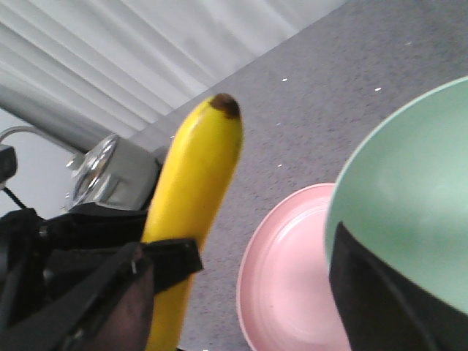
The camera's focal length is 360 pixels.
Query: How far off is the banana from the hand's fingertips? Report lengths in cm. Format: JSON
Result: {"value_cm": 7.1}
